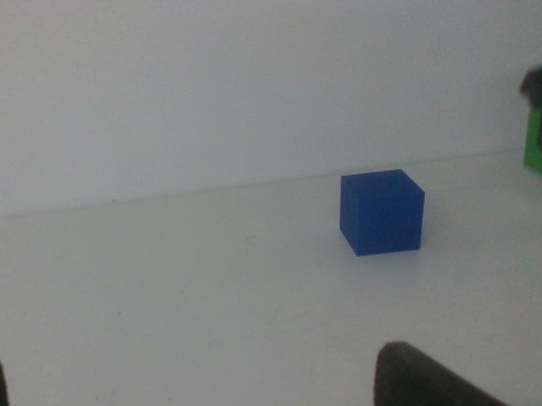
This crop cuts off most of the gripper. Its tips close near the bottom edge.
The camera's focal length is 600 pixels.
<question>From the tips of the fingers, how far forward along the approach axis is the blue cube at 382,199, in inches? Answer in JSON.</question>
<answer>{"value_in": 13.6}</answer>
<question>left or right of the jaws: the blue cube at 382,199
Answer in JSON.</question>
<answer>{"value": "right"}</answer>
